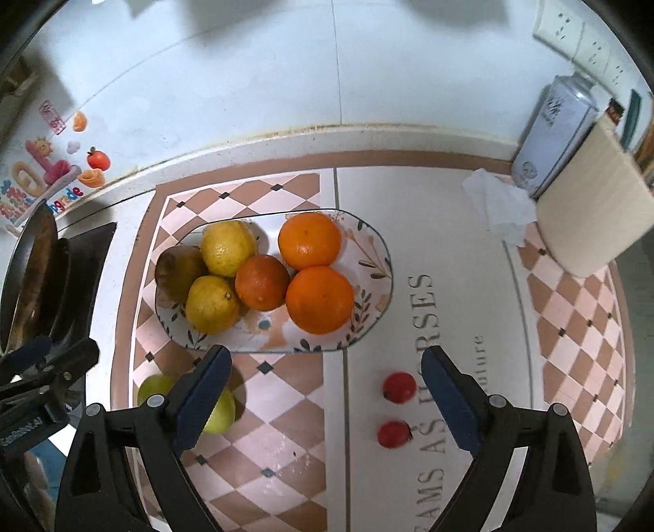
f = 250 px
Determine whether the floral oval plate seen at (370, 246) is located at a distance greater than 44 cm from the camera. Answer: Nope
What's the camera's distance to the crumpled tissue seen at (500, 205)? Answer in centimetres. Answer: The depth is 28.3 cm.
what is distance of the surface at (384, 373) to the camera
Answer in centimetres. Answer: About 23.3 cm from the camera.
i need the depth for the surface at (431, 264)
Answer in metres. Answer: Close to 0.272 m.
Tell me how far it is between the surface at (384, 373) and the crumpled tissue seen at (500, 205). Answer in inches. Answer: It comes to 10.8 in.
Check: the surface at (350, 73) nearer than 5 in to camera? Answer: Nope
